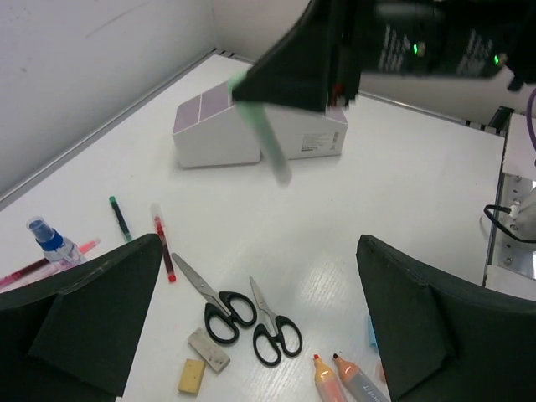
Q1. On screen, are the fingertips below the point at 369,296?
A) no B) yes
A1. A

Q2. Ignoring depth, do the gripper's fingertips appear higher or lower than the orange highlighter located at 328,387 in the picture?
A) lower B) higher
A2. B

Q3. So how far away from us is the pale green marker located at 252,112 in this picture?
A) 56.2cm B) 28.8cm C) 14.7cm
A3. B

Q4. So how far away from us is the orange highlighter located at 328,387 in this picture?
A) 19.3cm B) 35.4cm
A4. B

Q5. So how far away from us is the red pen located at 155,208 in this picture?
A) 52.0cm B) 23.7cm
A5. A

